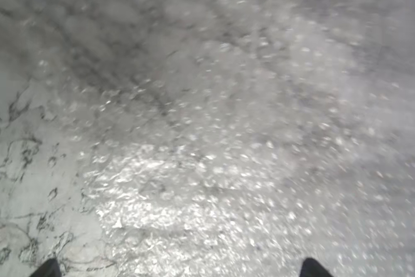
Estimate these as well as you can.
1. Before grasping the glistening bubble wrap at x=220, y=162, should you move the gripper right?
yes
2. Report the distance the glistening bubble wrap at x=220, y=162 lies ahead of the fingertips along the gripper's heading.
8.5 cm
